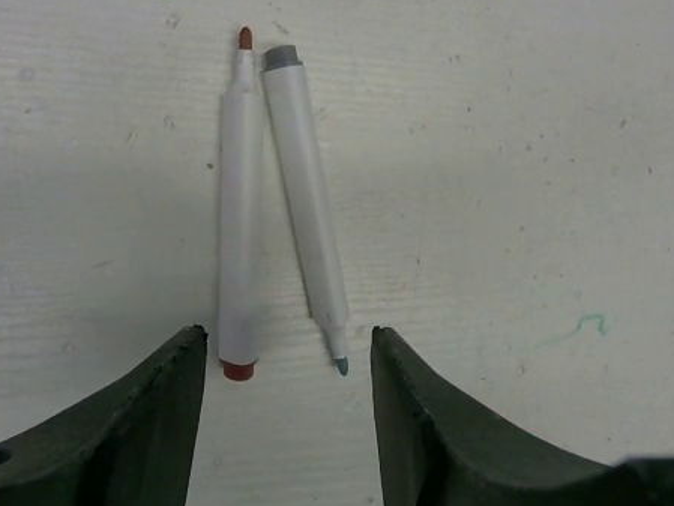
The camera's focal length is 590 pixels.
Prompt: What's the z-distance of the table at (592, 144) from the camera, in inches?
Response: 9.0 in

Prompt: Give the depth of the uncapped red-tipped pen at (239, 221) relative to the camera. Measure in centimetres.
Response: 18.9 cm

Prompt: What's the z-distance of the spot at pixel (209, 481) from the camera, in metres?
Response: 0.204 m

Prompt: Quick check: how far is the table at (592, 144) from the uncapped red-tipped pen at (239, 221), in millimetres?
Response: 141 mm

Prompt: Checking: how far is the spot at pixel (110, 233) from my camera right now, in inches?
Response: 7.1 in

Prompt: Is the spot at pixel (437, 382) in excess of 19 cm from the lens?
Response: nope

